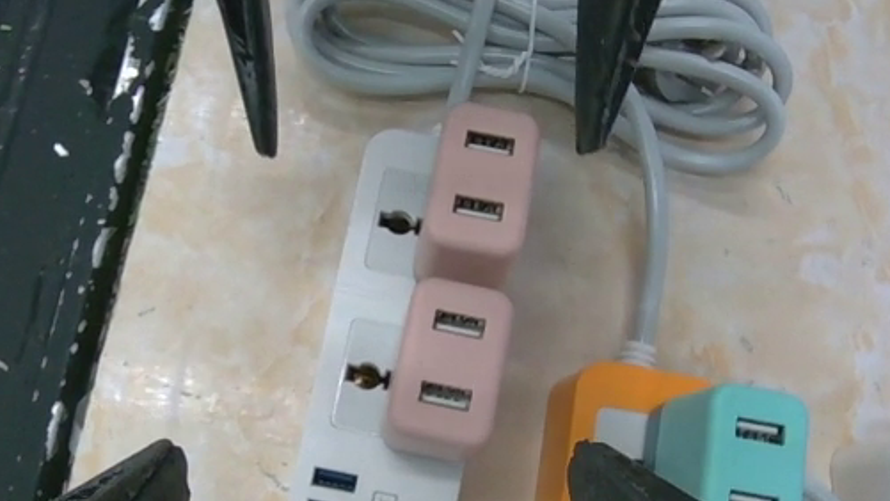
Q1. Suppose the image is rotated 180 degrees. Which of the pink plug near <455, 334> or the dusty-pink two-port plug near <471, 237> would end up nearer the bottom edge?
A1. The dusty-pink two-port plug.

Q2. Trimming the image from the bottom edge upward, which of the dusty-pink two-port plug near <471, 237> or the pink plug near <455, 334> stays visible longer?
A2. The dusty-pink two-port plug.

